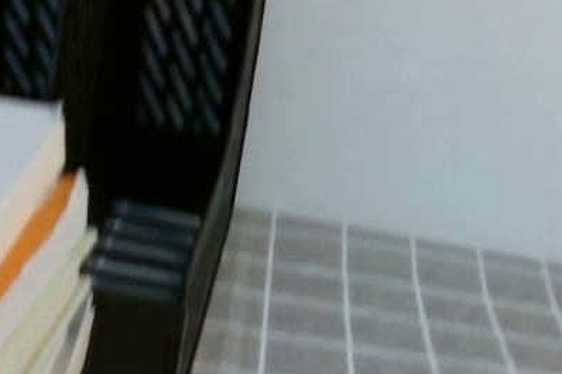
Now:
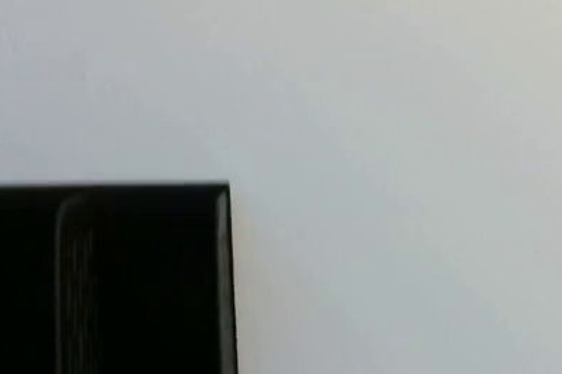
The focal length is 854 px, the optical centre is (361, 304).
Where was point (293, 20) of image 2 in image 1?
out of view
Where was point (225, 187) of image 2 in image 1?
out of view
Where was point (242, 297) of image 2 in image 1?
out of view
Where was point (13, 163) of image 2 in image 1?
out of view
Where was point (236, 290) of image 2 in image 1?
out of view
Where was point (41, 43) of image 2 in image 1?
out of view
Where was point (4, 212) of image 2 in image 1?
out of view
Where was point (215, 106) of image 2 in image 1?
out of view
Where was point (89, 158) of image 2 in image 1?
out of view
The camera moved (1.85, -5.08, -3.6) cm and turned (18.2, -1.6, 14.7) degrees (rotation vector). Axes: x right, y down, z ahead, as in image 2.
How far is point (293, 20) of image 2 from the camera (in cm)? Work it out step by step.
Match in image 1: out of view, so can't triangulate
Depth ≈ 52.1 cm
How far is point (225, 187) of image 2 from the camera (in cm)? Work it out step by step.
Match in image 1: out of view, so can't triangulate
Depth ≈ 53.5 cm
